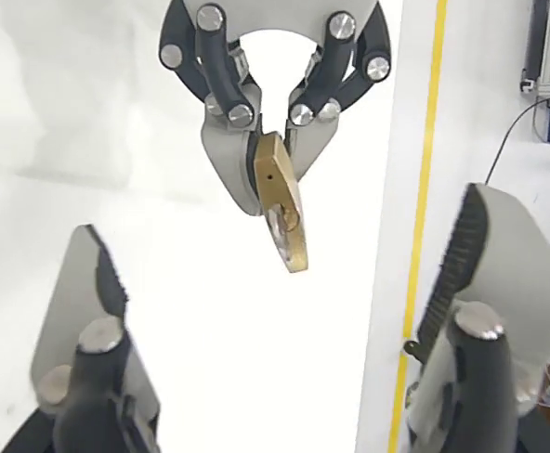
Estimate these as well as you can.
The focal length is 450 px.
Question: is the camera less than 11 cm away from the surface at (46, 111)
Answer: No.

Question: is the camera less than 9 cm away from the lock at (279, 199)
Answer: No.

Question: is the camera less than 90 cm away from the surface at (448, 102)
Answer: No.

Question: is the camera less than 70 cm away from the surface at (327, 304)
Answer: Yes.

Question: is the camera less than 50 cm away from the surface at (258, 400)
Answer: Yes.

